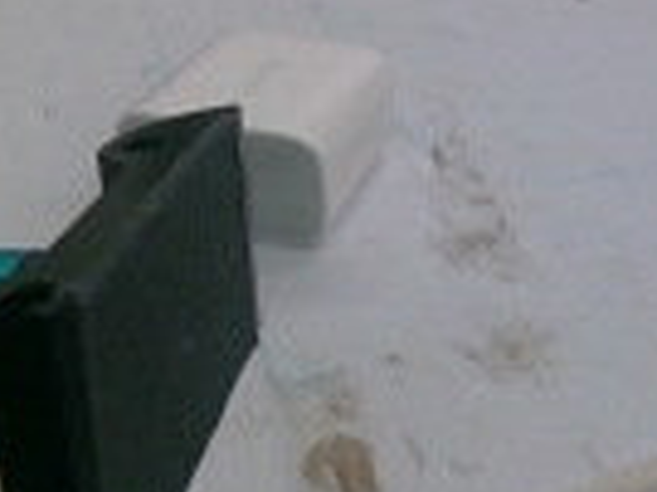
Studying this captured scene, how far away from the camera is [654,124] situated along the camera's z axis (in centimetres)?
28.0

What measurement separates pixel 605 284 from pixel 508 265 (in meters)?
0.02

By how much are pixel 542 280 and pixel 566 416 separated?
42mm

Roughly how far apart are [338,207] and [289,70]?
0.04 metres

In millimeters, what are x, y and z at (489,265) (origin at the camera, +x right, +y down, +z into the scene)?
(35, 4, 229)

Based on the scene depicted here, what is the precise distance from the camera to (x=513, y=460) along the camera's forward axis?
0.594 ft

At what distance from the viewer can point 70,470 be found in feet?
0.25

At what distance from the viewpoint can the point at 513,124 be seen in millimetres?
283

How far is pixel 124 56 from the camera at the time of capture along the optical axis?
0.33m

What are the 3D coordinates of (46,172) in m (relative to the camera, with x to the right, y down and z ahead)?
(-0.066, -0.018, 0.270)

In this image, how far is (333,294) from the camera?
223mm

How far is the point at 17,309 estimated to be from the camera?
74 mm

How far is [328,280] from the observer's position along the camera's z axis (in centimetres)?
22.8

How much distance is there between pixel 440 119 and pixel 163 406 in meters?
0.21

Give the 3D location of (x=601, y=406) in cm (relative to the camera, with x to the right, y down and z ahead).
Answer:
(5.0, 2.9, 19.1)

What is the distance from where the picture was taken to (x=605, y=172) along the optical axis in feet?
0.85
